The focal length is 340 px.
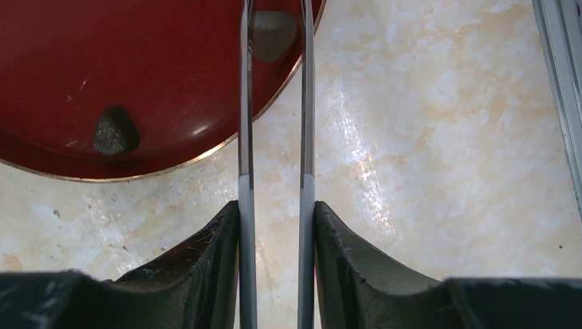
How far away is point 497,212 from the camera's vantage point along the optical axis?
0.879 feet

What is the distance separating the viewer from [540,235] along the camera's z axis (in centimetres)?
27.3

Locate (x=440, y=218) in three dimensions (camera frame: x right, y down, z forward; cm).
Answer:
(11.6, 4.2, 26.7)

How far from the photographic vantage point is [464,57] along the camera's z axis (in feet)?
0.801

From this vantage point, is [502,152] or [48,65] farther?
[502,152]

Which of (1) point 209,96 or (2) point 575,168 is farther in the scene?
(2) point 575,168

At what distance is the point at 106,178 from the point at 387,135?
0.647ft

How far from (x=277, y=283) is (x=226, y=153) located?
0.363ft

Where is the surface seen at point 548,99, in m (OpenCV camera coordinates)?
(0.190, -0.048, 0.252)

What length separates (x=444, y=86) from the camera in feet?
0.812

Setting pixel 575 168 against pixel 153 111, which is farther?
pixel 575 168

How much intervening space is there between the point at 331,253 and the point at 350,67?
0.583 feet

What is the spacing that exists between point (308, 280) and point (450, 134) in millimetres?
181

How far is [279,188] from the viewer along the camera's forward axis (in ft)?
0.847

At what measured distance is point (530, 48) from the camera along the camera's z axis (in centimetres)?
24.5

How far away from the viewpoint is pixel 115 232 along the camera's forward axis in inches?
10.25

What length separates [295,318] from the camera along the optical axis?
0.280m

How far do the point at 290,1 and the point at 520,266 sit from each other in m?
0.272

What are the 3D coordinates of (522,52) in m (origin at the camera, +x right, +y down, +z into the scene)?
(0.166, -0.081, 0.245)

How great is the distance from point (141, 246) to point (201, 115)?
0.370ft

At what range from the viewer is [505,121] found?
254mm
